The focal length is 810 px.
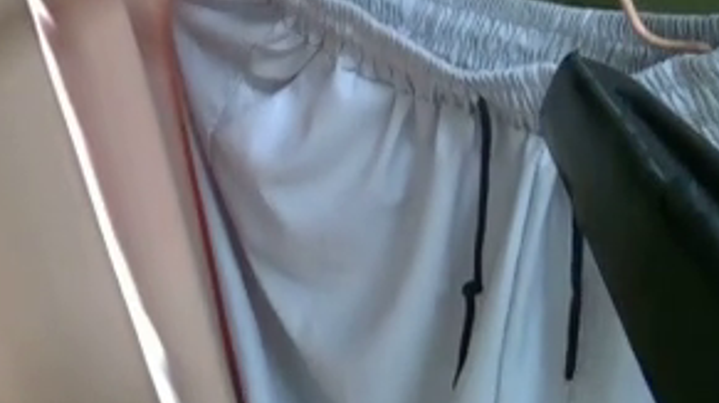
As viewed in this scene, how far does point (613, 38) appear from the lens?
35.7 centimetres

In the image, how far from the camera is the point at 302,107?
480 mm

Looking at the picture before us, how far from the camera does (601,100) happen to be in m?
0.154

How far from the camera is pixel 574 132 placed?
0.160m

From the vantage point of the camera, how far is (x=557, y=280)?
15.88 inches
